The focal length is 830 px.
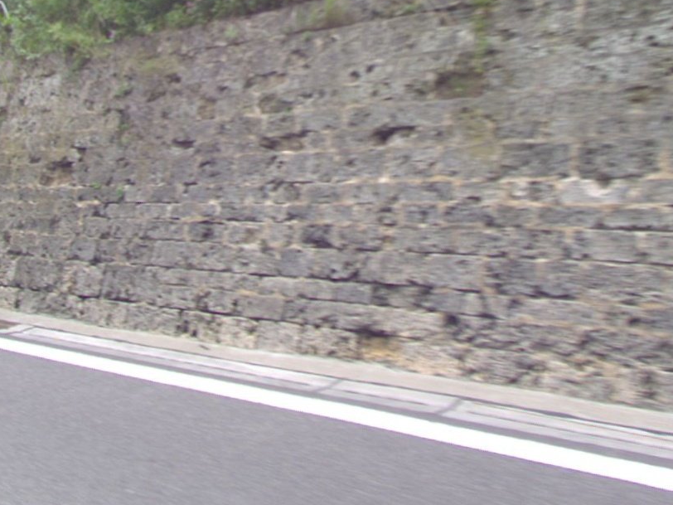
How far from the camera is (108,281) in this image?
334 inches

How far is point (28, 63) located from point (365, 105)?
5.54m

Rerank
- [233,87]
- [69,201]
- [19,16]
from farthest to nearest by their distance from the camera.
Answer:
[19,16], [69,201], [233,87]

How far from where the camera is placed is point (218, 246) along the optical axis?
25.2 feet

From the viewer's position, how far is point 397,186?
6685 millimetres

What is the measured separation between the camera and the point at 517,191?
20.1ft

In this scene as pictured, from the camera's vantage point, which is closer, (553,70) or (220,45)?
(553,70)

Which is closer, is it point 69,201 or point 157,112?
point 157,112

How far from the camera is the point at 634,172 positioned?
568 centimetres

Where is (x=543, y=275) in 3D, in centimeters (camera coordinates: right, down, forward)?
(141, 14, 592)

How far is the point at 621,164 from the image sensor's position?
5.80 m

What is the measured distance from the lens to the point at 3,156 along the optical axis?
33.6ft

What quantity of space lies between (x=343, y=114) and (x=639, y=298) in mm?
2852

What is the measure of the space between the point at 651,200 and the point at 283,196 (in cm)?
306

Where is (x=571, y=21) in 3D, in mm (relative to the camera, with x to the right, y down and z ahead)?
(1689, -1638, 6088)

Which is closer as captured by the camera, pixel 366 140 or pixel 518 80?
pixel 518 80

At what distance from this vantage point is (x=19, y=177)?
994 cm

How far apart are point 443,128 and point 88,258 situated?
4299mm

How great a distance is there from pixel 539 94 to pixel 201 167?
3434mm

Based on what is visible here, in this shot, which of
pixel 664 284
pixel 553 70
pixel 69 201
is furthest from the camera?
pixel 69 201

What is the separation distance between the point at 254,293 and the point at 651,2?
3.83 m

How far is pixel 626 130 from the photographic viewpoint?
5.76 metres

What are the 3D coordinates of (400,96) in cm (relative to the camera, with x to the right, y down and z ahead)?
(52, -126, 685)
